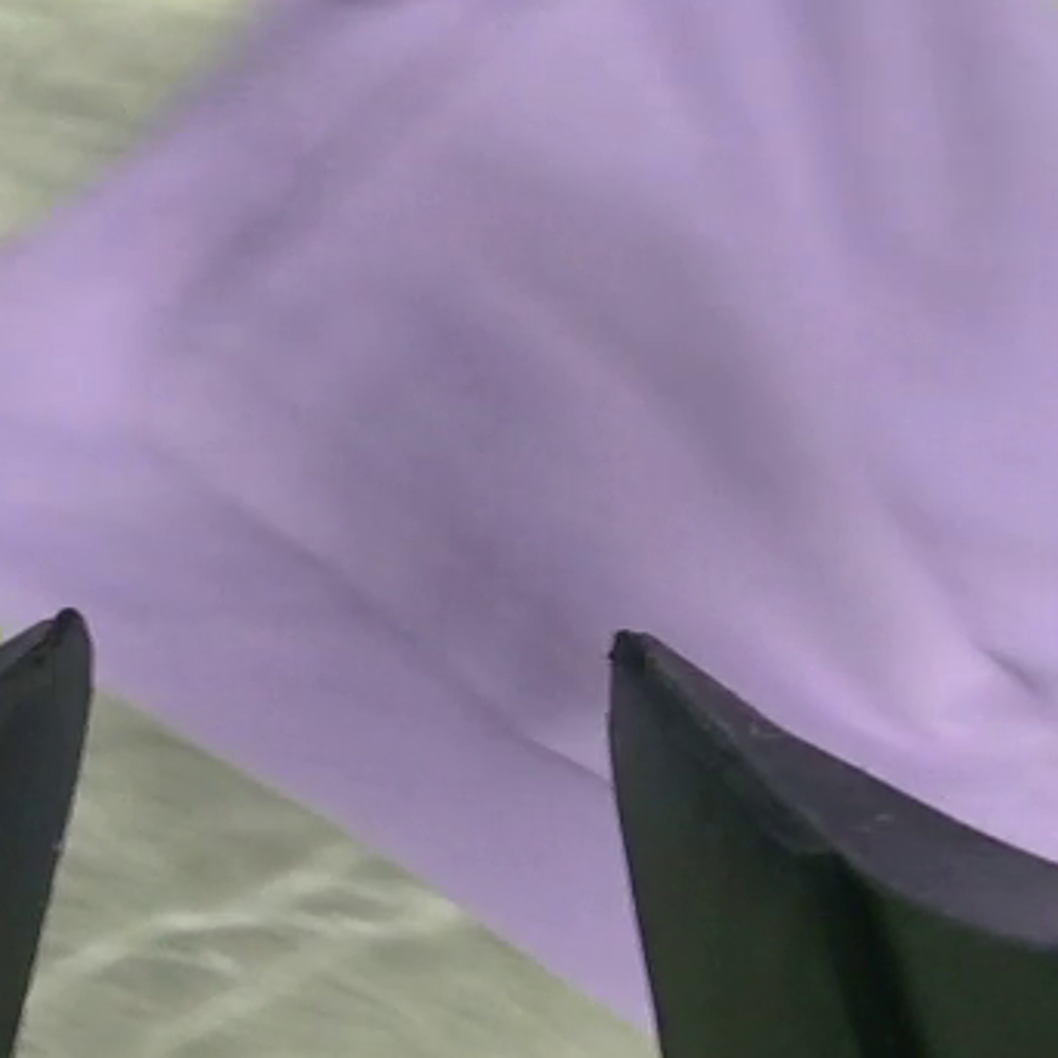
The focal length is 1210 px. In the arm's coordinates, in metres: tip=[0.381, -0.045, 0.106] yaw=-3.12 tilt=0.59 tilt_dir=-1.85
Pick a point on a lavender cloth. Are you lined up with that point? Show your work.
Lavender cloth: at (661, 242)
Spot straight below the gripper: (276, 451)
Offset right in the image ≈ 0.075 m
Offset up in the image ≈ 0.040 m
Image right, in the arm's axes = (cos(yaw), sin(yaw)) = (cos(-3.12), sin(-3.12)) = (-1.000, -0.022)
Image up, in the arm's axes = (-sin(yaw), cos(yaw)) = (0.022, -1.000)
Move = offset right × image right + offset up × image up = 0.075 × (-1.000, -0.022) + 0.040 × (0.022, -1.000) = (-0.074, -0.042) m
New position = tip + move = (0.381, -0.045) + (-0.074, -0.042) = (0.307, -0.087) m
Length of the move = √((-0.074)² + (-0.042)²) = 0.085 m
Lined up (within 0.02 m)? 0.085 ≥ 0.02, so no
